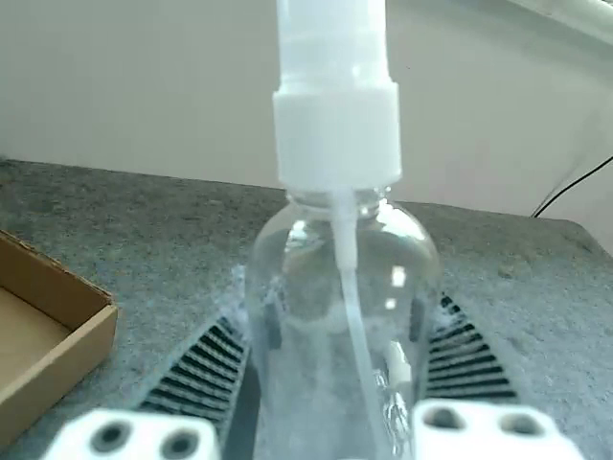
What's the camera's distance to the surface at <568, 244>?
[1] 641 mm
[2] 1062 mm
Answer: 1
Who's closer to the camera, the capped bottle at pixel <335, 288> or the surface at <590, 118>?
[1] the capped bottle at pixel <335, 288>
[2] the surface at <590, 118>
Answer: 1
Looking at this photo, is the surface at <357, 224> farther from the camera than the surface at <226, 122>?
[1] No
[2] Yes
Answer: 1
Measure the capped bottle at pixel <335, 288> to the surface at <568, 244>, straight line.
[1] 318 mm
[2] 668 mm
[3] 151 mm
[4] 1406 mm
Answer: 2
